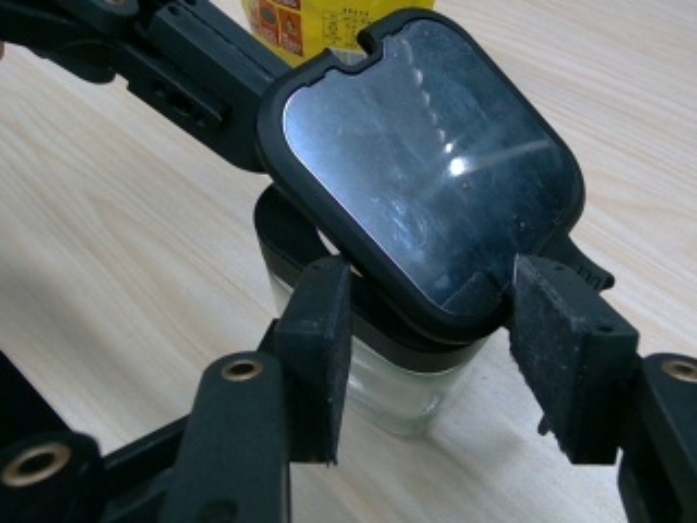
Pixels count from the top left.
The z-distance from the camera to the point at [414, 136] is 0.113 m.
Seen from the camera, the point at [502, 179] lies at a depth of 0.117 m.
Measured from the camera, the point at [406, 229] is 0.107 m away.
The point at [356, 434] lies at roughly 0.178 m from the camera.
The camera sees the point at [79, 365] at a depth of 0.195 m.
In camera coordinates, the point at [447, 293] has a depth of 0.106 m.
